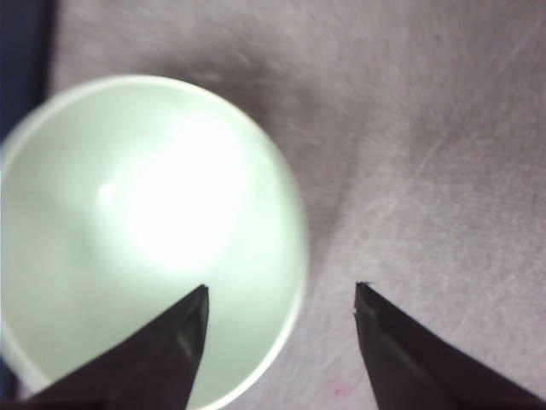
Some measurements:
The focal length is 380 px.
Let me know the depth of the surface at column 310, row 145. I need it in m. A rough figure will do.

0.20m.

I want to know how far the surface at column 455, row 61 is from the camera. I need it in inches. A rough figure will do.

7in.

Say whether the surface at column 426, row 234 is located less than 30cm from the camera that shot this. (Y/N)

Y.

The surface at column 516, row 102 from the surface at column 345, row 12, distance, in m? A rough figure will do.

0.09m.

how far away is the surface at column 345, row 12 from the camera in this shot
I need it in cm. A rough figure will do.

19cm.

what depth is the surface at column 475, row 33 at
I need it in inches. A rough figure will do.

7in.

